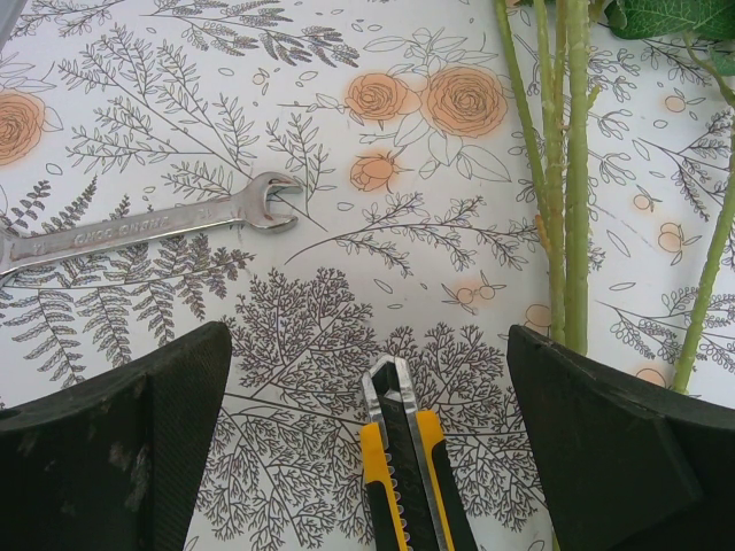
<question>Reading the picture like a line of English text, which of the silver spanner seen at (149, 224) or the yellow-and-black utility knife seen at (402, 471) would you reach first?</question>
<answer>The silver spanner.</answer>
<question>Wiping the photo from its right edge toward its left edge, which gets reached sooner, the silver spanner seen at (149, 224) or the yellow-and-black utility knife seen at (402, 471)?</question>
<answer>The yellow-and-black utility knife.</answer>
